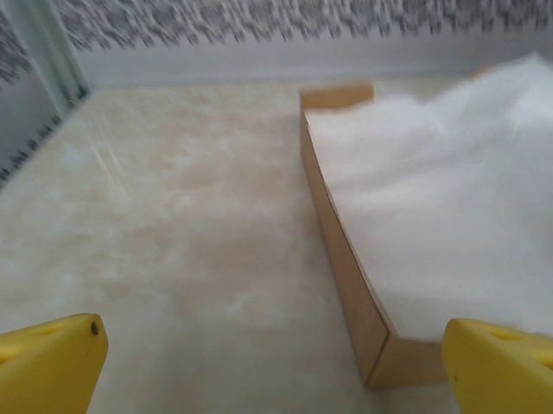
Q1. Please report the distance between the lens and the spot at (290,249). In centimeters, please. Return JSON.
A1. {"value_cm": 22.9}

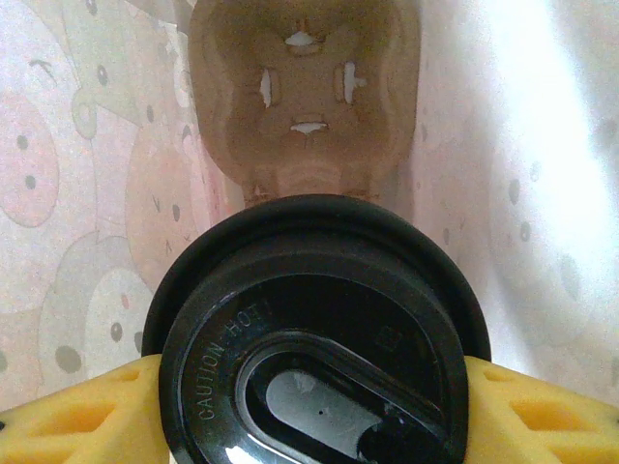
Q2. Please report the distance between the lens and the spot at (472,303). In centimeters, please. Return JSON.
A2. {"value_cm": 9.3}

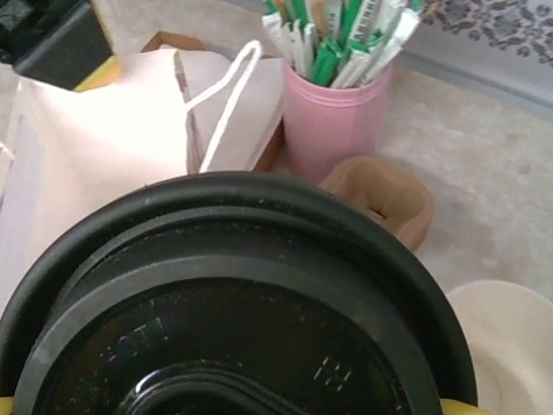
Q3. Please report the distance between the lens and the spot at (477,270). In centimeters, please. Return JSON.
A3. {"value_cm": 56.5}

